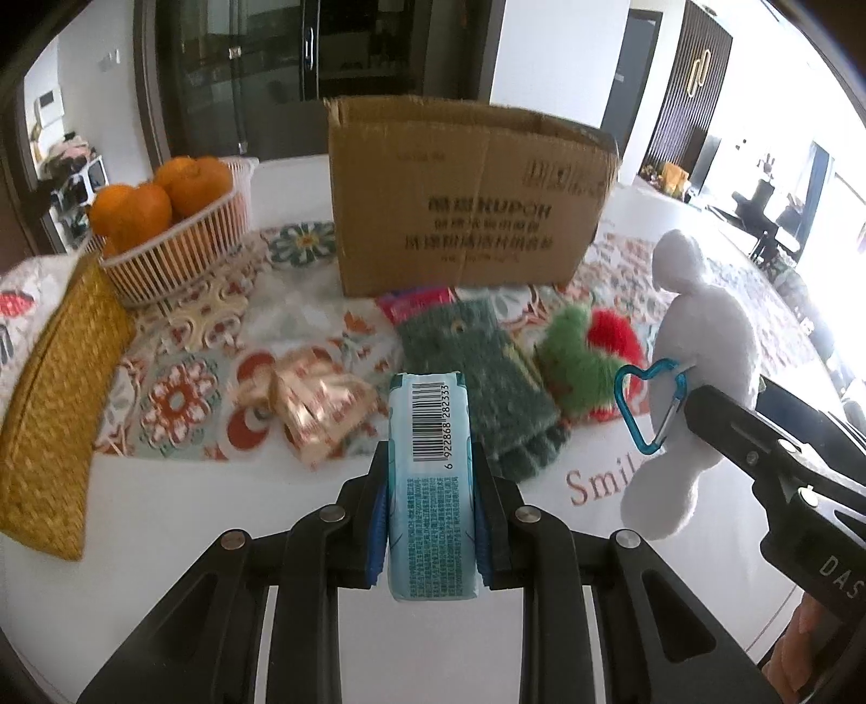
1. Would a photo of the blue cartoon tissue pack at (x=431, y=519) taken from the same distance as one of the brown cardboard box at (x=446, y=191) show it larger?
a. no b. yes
a
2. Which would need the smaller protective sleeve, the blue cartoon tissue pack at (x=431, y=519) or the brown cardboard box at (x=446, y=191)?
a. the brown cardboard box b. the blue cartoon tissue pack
b
